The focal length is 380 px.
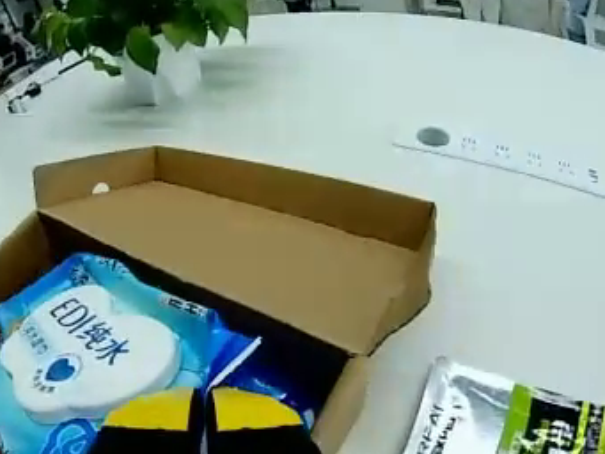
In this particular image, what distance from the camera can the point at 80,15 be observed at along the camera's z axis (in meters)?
0.43

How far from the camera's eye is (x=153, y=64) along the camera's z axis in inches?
18.08

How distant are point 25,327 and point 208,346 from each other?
0.11m

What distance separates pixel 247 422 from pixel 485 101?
1.712 ft

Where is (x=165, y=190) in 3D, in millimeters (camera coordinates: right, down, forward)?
(-136, -37, 356)

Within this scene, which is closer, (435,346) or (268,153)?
(435,346)

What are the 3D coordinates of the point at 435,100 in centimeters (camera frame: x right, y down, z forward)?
(19.4, -17.1, 48.0)

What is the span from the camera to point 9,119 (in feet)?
2.65

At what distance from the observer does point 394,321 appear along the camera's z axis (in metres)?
0.16

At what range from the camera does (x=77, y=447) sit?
10.4 centimetres

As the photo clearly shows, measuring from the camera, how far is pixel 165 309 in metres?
0.16

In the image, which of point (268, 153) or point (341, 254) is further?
point (268, 153)

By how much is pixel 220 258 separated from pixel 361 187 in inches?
5.12

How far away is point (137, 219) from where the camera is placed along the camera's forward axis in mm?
272

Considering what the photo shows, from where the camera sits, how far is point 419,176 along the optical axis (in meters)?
0.37

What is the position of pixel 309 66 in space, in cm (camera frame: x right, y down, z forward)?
(2.4, -27.9, 61.8)

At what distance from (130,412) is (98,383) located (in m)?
0.06

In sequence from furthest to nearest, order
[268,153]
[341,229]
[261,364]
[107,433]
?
[268,153]
[341,229]
[261,364]
[107,433]

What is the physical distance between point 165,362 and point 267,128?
1.293 feet

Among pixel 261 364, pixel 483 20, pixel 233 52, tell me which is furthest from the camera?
pixel 483 20

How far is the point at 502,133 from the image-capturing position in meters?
0.41

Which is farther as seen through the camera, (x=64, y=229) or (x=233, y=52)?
(x=233, y=52)

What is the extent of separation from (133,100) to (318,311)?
640 millimetres
